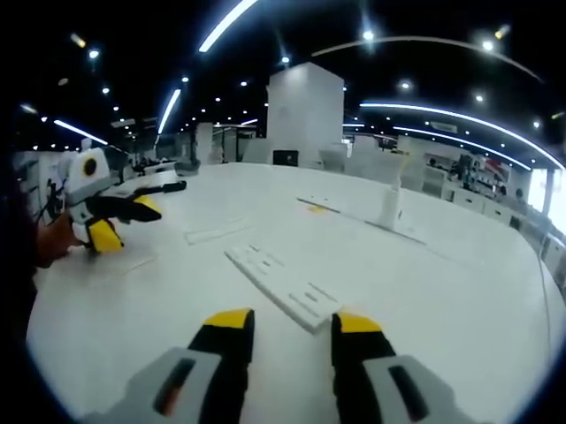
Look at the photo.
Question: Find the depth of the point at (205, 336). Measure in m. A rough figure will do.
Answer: 0.08 m

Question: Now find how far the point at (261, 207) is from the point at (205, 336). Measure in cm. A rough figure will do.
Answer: 30 cm

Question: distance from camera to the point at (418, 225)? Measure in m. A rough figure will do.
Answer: 0.29 m

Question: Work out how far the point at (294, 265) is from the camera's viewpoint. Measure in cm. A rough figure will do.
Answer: 19 cm

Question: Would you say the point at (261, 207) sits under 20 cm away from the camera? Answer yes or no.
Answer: no

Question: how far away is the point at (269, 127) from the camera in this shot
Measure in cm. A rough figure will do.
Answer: 314 cm

